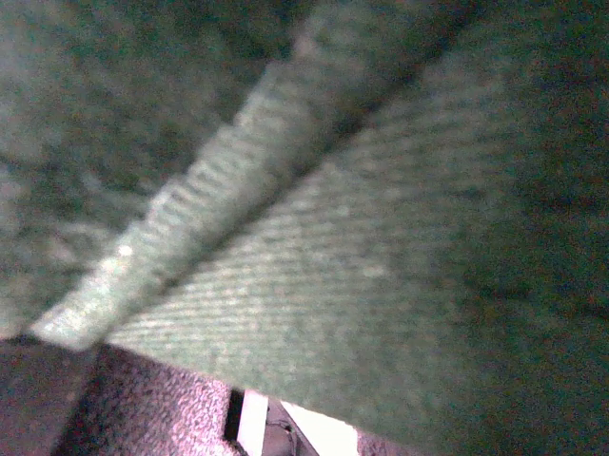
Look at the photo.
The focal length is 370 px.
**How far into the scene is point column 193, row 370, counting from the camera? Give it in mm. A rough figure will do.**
approx. 41mm

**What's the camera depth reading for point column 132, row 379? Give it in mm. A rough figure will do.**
approx. 34mm

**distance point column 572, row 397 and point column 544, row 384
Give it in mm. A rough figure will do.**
approx. 2mm

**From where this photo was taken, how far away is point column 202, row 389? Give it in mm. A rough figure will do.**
approx. 46mm

